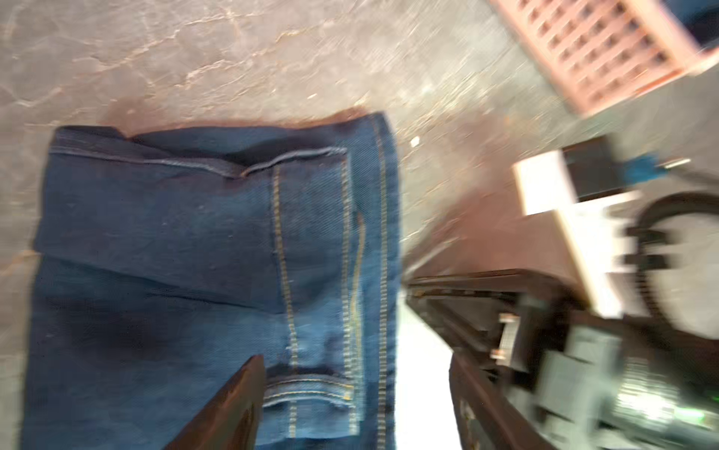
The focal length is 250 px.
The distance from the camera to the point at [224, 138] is 0.198 metres.
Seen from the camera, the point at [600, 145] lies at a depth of 0.131 metres.
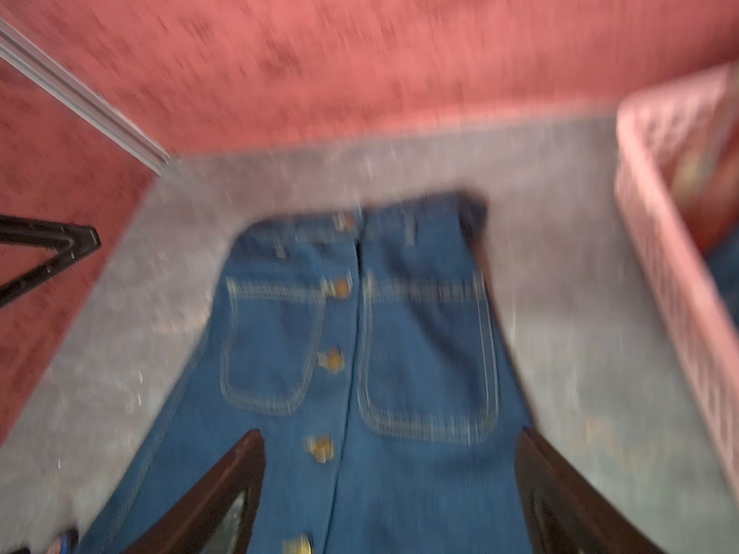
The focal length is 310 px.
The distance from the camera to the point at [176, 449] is 0.367 metres.
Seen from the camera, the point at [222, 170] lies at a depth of 0.569 metres.
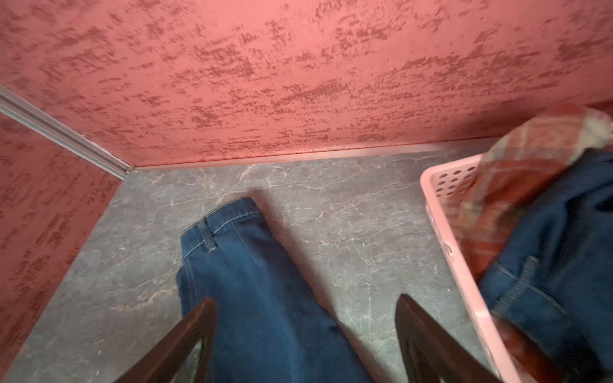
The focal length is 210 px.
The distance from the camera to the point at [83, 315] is 0.434 metres.
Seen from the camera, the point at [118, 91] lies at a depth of 0.404 metres.
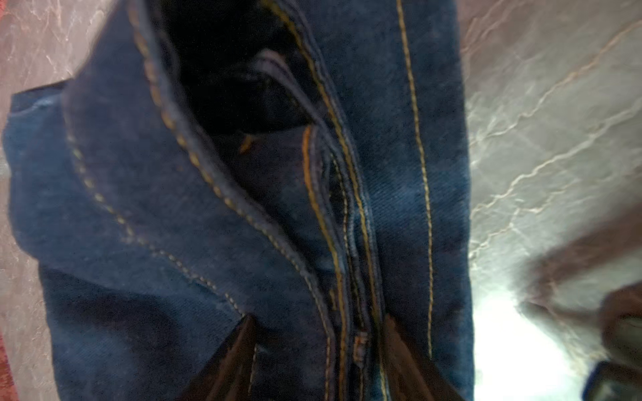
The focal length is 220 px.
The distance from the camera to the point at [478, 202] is 0.086 metres.
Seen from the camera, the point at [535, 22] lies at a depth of 0.076 metres.
